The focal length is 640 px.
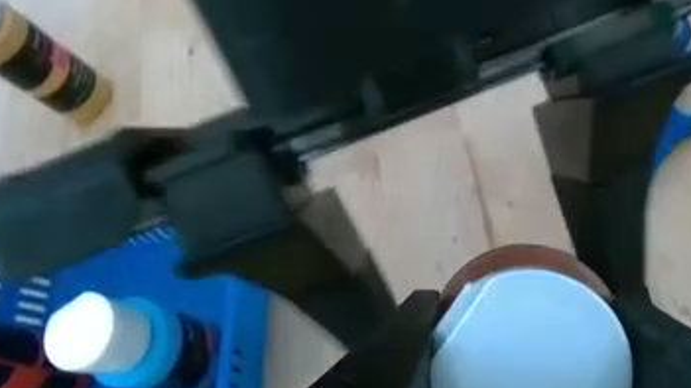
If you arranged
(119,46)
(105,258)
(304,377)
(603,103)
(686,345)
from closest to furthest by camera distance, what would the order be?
(686,345), (603,103), (304,377), (105,258), (119,46)

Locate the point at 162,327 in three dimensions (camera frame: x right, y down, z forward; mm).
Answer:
(-67, 51, 255)

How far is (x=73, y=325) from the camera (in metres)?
0.238

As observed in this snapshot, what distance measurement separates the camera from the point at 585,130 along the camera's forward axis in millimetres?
131

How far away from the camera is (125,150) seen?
0.133m

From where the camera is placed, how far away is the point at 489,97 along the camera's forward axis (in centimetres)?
32.7

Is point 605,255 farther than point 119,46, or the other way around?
point 119,46

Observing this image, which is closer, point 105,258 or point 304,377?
point 304,377

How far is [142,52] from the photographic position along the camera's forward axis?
42.7 cm

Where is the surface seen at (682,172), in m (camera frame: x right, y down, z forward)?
(0.157, -0.010, 0.276)

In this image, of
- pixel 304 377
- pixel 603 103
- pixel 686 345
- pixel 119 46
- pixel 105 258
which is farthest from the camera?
pixel 119 46

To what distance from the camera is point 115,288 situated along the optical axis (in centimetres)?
36.2

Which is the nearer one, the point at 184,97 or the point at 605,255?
the point at 605,255

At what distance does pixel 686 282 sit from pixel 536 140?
0.323 feet

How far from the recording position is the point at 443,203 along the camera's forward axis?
12.40 inches

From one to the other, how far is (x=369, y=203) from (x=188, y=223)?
198mm

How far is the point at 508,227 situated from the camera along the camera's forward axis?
0.297 m

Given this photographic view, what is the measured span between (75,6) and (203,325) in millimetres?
287

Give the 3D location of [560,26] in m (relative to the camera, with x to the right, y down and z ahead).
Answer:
(0.048, -0.038, 0.137)

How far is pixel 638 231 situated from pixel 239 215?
90 millimetres

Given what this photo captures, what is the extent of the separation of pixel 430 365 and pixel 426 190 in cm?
24.2

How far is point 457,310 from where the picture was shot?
0.088 meters

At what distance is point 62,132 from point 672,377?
41.6 centimetres
